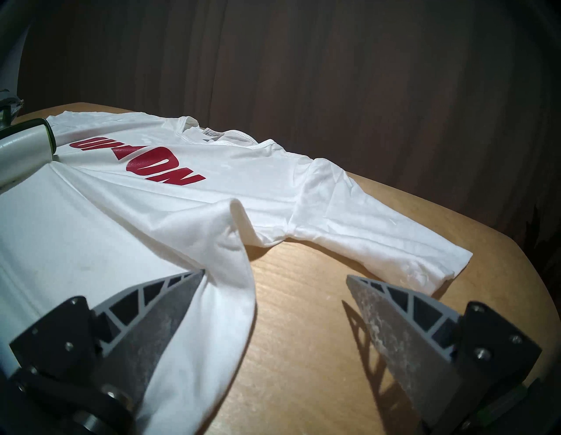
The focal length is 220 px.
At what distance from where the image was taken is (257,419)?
0.225 feet

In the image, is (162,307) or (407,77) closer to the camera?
(162,307)

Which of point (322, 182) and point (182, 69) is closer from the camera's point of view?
point (322, 182)

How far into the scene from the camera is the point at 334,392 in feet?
0.270

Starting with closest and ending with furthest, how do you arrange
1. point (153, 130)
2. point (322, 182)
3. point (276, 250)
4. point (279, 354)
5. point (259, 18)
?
point (279, 354) → point (276, 250) → point (322, 182) → point (153, 130) → point (259, 18)

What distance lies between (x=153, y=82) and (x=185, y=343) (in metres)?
1.418

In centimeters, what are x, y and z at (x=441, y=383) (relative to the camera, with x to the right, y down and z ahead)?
(4.5, 4.5, 4.5)

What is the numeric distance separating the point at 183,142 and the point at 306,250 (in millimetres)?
272

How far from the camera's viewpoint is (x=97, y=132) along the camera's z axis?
29.3cm

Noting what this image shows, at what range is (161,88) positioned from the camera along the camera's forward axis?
3.475 feet

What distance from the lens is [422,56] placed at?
64.7cm

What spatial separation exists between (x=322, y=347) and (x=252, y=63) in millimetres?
1094

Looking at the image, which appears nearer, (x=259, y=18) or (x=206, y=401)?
(x=206, y=401)

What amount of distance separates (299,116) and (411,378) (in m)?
1.019

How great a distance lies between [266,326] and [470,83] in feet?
3.377

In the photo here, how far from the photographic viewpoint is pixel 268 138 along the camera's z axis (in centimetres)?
102.3

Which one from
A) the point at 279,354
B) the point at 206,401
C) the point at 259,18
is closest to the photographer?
the point at 206,401

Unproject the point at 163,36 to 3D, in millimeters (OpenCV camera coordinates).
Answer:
(-594, -939, 923)

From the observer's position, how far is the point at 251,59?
34.67 inches

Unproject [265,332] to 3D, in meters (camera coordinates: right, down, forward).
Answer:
(-0.006, 0.057, 0.100)

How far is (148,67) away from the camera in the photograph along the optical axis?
3.361 feet

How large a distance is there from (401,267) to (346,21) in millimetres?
996

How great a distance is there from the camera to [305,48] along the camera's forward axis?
0.804 metres
